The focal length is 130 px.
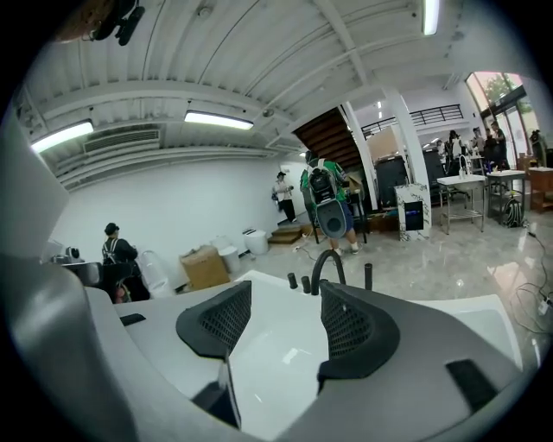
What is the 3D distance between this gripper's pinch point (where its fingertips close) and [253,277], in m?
0.956

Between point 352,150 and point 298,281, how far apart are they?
378.1 cm

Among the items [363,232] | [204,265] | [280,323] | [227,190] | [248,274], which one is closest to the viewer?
[280,323]

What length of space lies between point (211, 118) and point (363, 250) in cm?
301.8

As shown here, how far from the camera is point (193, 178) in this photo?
2.455 m

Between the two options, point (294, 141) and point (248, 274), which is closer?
point (248, 274)

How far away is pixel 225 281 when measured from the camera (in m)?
1.971

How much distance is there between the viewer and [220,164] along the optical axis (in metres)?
2.963

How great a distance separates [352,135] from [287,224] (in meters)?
3.176

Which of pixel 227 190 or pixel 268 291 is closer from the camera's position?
pixel 268 291

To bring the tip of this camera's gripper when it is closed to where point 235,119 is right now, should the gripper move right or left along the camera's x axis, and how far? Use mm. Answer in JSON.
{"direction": "left", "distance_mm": 761}

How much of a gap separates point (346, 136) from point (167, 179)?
14.106ft

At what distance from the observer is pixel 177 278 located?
2012 mm

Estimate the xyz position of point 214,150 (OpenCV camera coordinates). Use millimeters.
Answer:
(-1460, -1488, 2406)

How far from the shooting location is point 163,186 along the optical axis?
2002 millimetres

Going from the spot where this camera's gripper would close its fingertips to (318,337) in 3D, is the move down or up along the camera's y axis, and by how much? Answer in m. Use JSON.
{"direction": "down", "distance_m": 0.414}

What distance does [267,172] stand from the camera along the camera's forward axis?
4.123 metres

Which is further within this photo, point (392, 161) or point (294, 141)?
point (294, 141)

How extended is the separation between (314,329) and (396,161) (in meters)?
2.834

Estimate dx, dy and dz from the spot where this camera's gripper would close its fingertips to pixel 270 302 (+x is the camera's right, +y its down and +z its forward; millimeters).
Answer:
(-68, 410, 556)

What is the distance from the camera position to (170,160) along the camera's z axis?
79.81 inches

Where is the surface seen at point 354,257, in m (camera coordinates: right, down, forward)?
(1.040, 0.546, 1.735)

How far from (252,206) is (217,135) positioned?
1997 mm

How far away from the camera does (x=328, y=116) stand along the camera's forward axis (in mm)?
2522

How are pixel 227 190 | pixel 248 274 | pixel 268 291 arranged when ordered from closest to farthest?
pixel 268 291
pixel 248 274
pixel 227 190

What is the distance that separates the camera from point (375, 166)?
2.137 m

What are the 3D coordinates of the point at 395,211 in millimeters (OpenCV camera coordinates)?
(2084, -157, 1998)
